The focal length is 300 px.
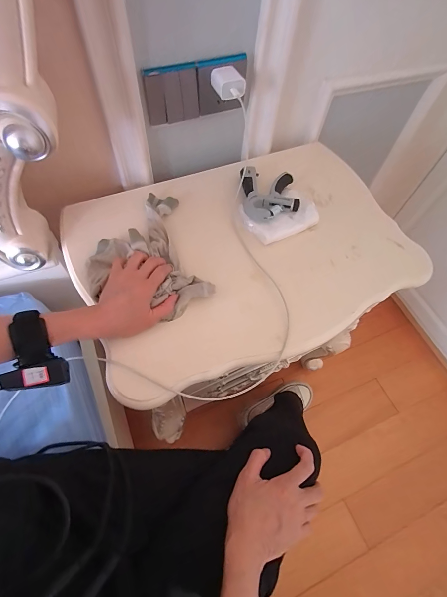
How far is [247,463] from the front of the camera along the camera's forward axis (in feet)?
1.239

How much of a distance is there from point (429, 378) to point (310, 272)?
35.60 inches

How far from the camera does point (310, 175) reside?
59.7 cm

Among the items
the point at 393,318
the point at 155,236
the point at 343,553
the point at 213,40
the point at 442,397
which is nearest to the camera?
the point at 155,236

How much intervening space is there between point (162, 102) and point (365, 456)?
1074mm

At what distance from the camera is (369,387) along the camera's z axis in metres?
1.056

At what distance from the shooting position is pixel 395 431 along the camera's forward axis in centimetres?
97.8

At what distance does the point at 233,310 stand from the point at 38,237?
34.2cm

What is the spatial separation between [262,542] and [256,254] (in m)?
0.377

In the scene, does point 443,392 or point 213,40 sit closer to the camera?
point 213,40

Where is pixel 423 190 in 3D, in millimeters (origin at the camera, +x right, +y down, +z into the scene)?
(625, -337, 935)

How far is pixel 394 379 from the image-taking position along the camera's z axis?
3.531ft

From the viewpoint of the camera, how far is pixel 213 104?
526mm

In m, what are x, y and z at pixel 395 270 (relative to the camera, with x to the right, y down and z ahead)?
(0.290, -0.046, 0.506)

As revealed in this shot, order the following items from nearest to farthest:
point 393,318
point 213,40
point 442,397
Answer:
1. point 213,40
2. point 442,397
3. point 393,318

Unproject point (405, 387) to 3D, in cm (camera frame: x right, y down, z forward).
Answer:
(64.7, 31.5, 106.7)

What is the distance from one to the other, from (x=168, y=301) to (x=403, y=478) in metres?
0.959

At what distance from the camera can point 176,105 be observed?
508 millimetres

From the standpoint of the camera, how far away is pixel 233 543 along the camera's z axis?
31.5 centimetres

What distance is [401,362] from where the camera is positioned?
1113 millimetres

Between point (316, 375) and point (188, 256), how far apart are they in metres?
0.771

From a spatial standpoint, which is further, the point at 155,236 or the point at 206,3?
the point at 206,3

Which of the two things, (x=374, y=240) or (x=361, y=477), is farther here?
(x=361, y=477)
